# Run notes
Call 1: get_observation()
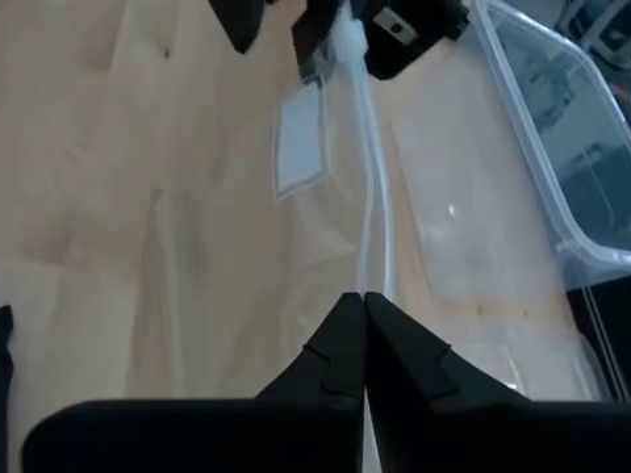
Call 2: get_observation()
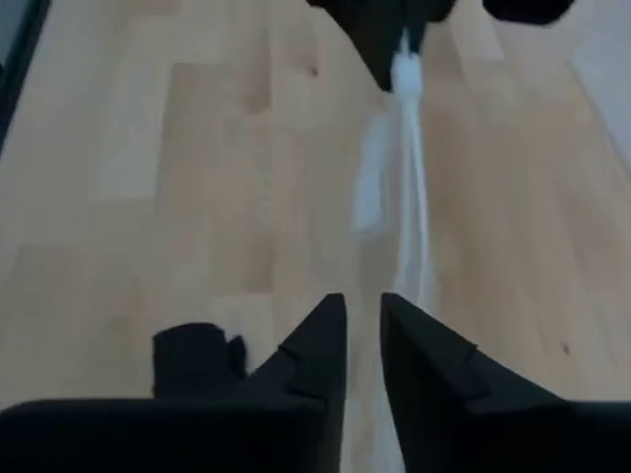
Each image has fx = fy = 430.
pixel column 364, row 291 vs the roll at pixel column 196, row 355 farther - pixel column 364, row 291
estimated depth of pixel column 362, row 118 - 348 millimetres
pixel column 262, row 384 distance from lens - 62 millimetres
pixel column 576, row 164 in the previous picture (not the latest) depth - 459 millimetres
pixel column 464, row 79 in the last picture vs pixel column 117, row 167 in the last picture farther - pixel column 464, row 79 in the last picture
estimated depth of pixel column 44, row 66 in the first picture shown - 299 millimetres
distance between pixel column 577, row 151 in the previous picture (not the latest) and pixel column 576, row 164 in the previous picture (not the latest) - 14 millimetres
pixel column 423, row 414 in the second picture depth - 73 millimetres
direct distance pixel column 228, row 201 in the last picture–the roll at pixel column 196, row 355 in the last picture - 120 millimetres
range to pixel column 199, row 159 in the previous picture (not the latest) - 330 millimetres
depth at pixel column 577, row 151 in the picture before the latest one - 458 millimetres
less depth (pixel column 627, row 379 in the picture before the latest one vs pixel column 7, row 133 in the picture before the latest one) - pixel column 7, row 133 in the picture before the latest one
